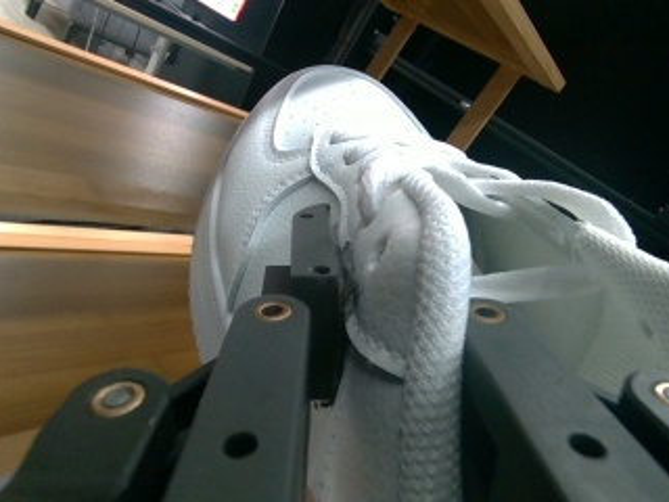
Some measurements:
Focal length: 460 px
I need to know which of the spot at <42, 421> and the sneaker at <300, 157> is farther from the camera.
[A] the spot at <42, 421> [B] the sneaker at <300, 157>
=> A
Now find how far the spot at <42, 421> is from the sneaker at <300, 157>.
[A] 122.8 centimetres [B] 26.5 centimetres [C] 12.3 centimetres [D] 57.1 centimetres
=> B
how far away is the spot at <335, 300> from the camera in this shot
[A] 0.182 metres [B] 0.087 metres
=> B
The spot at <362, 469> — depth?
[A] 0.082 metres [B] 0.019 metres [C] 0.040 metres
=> A
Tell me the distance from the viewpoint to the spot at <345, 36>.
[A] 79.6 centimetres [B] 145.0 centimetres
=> B
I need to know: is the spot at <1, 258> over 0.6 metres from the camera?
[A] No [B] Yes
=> A
